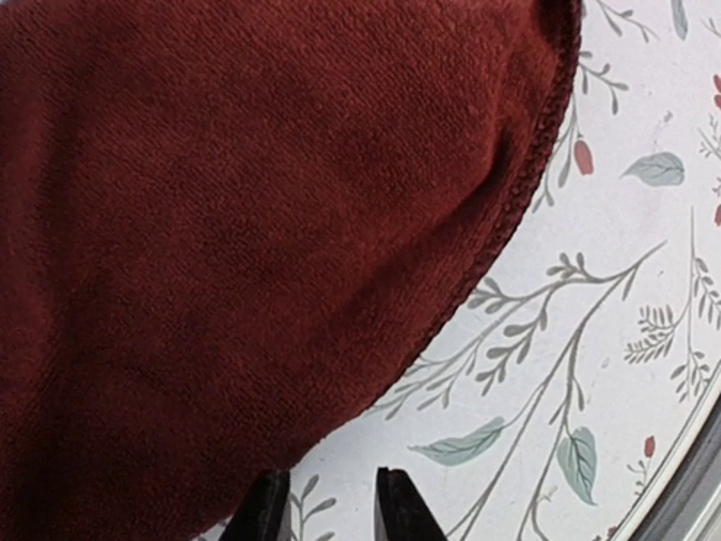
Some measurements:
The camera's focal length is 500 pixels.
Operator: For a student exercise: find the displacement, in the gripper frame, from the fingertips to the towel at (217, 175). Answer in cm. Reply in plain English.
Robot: To land the fingertips on the towel at (217, 175), translate the gripper 2.5 cm to the left, 5.4 cm up and 3.9 cm forward.
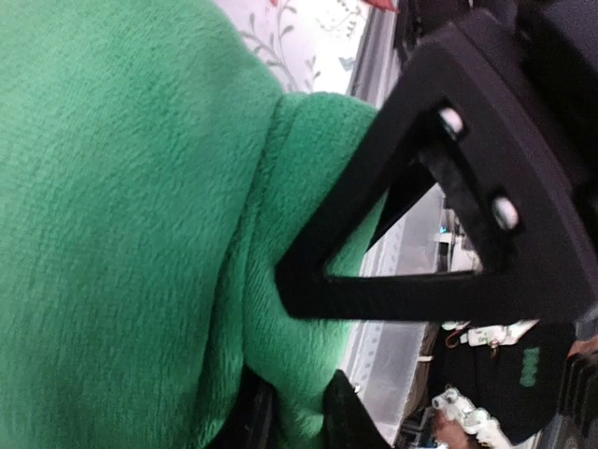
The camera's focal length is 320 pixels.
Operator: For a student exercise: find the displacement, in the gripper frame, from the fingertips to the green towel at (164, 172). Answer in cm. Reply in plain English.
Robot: To land the fingertips on the green towel at (164, 172), translate the gripper 2.8 cm to the left, 6.9 cm up and 0.1 cm back.
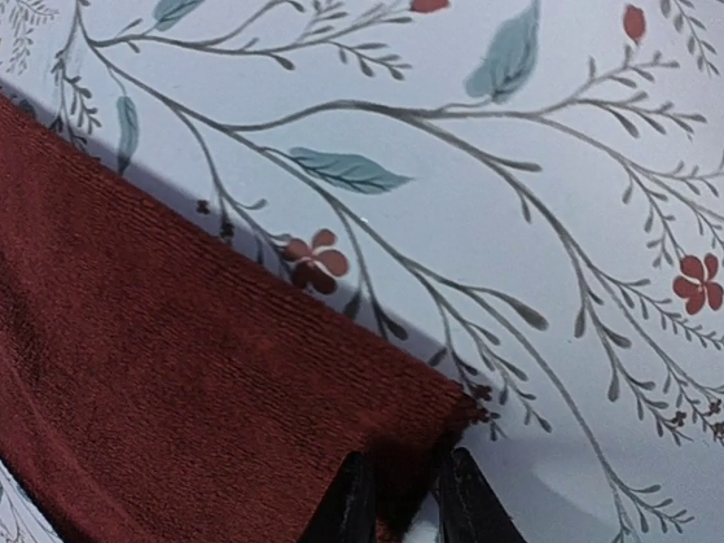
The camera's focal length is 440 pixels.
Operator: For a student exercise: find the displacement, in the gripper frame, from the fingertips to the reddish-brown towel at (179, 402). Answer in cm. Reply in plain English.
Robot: To land the fingertips on the reddish-brown towel at (179, 402), translate the gripper 6.1 cm to the left, 0.4 cm up and 1.3 cm forward.
